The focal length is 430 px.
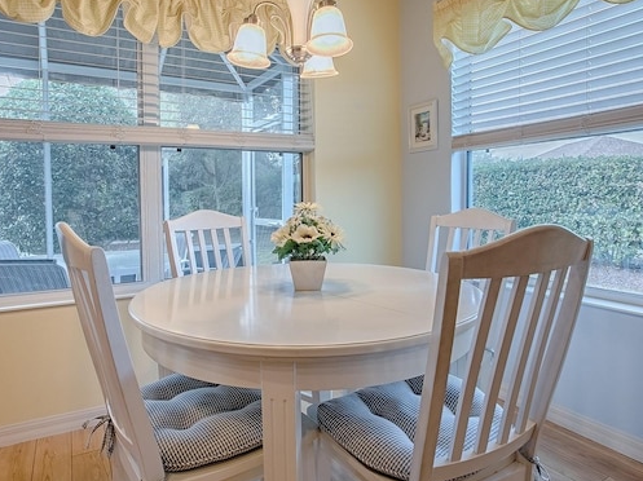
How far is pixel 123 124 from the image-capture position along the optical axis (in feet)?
7.06

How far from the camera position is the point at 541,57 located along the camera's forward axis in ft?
7.06

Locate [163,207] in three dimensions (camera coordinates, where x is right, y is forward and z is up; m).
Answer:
(-0.87, 2.33, 0.18)

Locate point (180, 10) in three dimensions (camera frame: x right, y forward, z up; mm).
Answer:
(-727, 2137, 1182)

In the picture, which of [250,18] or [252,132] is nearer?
[250,18]

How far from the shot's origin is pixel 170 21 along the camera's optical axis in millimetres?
2095

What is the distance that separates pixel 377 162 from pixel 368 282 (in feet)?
4.88

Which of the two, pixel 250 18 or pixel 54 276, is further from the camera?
pixel 54 276

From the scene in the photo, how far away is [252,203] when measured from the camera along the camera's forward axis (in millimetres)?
2630

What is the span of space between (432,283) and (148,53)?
6.08ft

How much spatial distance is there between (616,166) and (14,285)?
2838 millimetres

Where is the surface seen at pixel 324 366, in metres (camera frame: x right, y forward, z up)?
(0.00, 1.02, -0.29)

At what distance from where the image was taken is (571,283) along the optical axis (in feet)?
3.22

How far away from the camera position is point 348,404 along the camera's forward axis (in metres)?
1.29

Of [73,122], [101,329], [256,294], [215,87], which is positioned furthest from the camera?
[215,87]

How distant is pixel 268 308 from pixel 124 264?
1.35m

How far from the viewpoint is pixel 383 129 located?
9.66 ft

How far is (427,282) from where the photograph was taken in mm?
1616

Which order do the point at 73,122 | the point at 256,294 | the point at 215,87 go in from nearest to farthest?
the point at 256,294 → the point at 73,122 → the point at 215,87

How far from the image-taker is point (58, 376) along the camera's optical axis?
2065 millimetres

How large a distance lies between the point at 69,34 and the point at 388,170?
2.02 metres

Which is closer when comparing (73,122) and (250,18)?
(250,18)

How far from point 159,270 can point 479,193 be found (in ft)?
6.24
